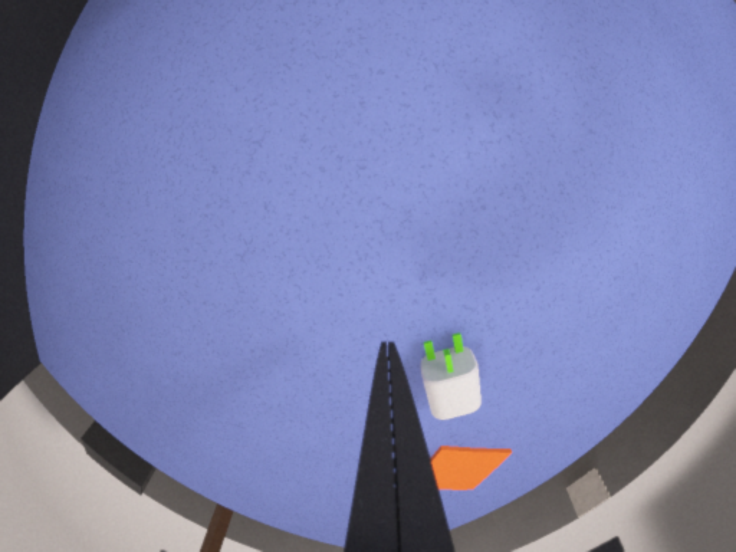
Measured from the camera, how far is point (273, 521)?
1.280 feet

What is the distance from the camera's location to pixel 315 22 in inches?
5.11

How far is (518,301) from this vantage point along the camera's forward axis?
197mm

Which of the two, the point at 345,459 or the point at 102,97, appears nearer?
the point at 102,97

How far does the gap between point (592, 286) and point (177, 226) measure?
1.117ft

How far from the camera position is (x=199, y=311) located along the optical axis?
210mm

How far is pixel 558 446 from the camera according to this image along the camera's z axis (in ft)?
0.906

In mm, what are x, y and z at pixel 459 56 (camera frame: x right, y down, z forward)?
(57, -138, 136)

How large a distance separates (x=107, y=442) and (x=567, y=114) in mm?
2151

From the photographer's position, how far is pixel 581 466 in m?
1.423

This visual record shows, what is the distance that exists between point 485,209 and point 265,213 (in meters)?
0.145

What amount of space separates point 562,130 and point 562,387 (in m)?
0.242

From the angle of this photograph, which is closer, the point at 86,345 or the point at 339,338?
the point at 339,338

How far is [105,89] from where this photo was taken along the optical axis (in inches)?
5.34

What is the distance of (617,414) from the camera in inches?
10.22

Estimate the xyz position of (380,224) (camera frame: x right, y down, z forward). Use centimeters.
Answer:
(0.8, -3.3, 18.0)

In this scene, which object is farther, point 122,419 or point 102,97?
point 122,419
